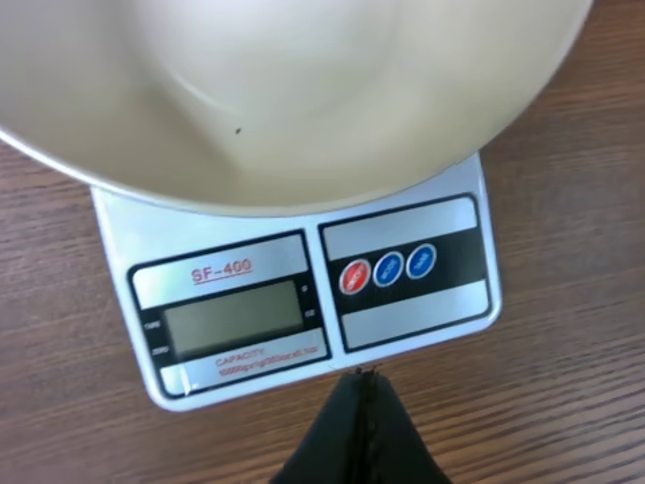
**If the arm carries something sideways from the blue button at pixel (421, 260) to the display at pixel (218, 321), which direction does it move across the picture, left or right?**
Left.

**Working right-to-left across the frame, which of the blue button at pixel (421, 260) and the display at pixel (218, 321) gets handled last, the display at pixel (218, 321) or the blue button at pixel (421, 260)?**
The display.

